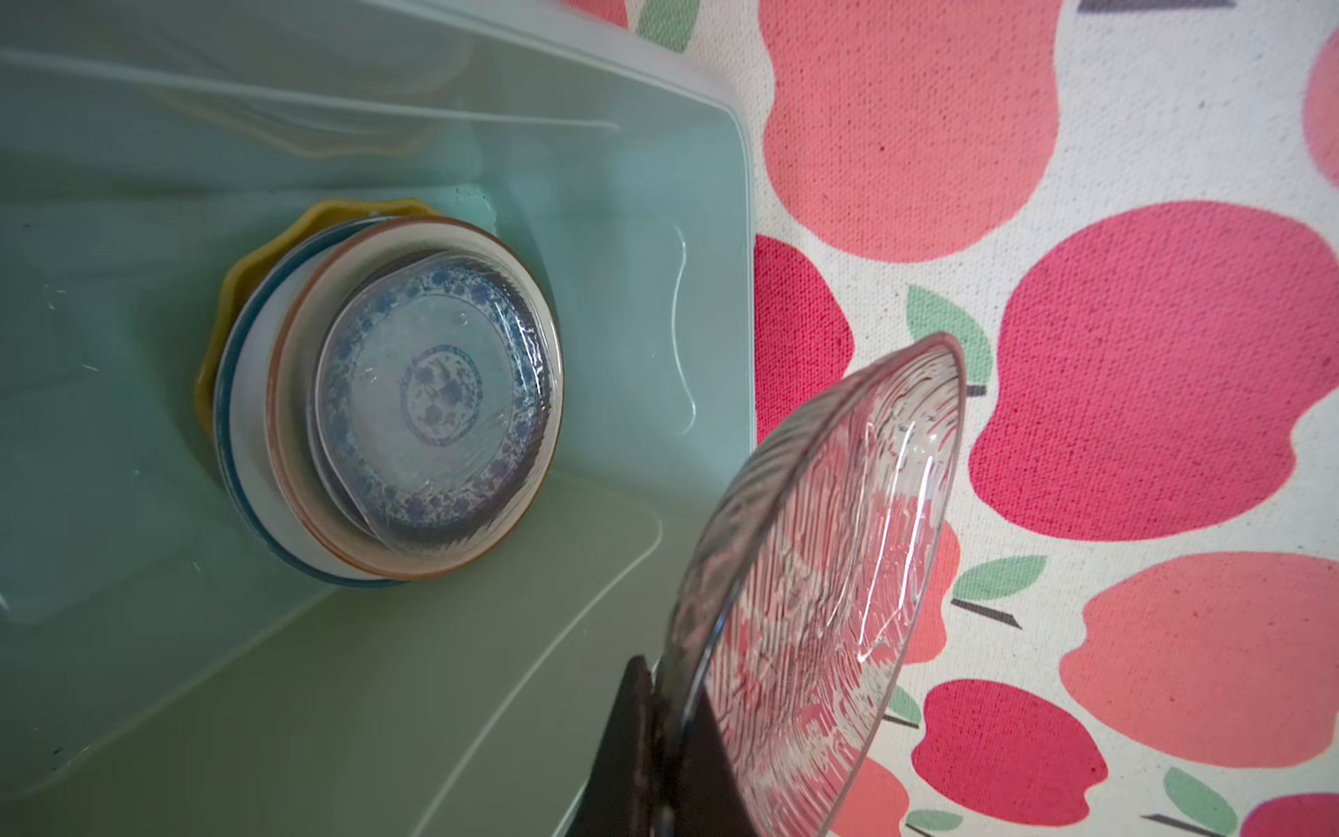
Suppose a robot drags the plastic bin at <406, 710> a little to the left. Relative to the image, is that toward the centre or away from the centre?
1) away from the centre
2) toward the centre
1) away from the centre
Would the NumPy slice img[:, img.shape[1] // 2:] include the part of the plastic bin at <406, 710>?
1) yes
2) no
2) no
